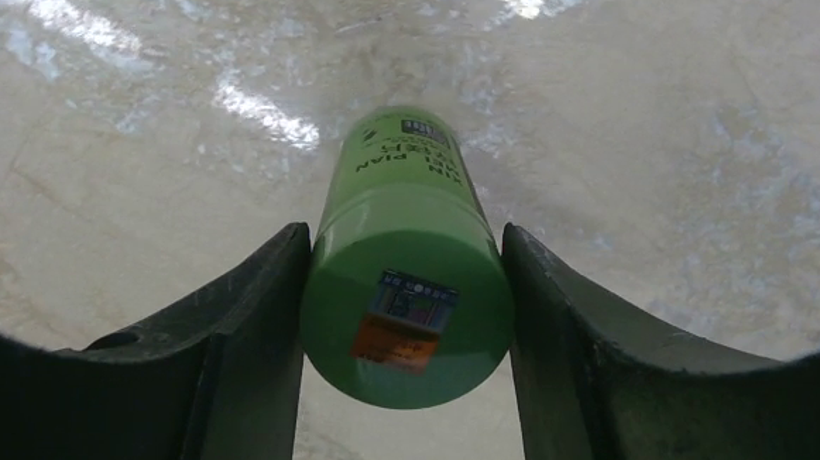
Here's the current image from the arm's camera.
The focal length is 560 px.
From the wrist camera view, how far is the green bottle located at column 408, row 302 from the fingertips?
32 mm
